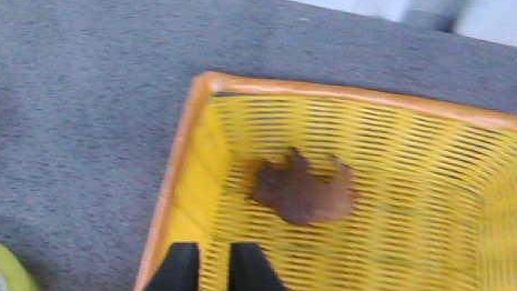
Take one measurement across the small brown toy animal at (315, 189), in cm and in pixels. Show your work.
Physical span ≈ 7.9 cm
Opposite edges: (256, 177), (353, 198)
Span in pixels = √((353 - 256)² + (198 - 177)²) = 99 px
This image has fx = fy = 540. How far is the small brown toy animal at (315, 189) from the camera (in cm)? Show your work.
Distance = focal length × physical span / span in pixels = 540 × 7.9 / 99 = 43.1 cm
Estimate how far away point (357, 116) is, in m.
0.437
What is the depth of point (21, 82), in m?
0.503
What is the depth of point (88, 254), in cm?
43.4
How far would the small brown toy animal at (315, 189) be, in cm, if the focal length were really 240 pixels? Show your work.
Distance = focal length × physical span / span in pixels = 240 × 7.9 / 99 = 19.2 cm
